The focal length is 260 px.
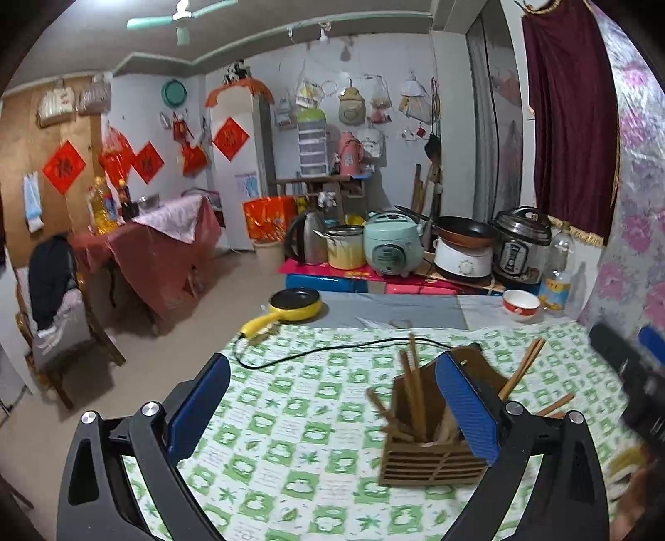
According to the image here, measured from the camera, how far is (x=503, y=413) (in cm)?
6.1

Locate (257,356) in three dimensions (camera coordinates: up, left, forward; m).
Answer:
(-0.161, 0.169, 0.537)

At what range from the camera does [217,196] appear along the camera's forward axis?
2534mm

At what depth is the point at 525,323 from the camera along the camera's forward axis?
1.799 ft

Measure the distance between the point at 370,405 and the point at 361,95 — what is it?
240.1 cm

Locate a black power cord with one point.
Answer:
(332,347)

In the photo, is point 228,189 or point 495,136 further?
point 228,189

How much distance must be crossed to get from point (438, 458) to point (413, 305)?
21.53 inches

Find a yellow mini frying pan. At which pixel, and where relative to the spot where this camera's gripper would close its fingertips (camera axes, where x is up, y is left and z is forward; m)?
[295, 306], offset (-0.027, 0.102, 0.551)

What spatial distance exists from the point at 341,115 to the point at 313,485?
2458 mm

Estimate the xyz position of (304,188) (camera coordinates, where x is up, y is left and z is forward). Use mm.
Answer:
(827, 252, 2111)

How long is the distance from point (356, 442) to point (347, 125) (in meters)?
2.382

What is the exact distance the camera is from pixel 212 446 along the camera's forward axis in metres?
0.306

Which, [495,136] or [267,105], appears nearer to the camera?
[495,136]

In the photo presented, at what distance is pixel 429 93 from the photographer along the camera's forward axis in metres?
1.668

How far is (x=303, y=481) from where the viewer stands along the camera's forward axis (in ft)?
0.873

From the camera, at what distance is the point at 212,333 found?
1.412 m

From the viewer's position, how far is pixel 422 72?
1582 millimetres

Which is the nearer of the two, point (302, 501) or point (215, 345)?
point (302, 501)
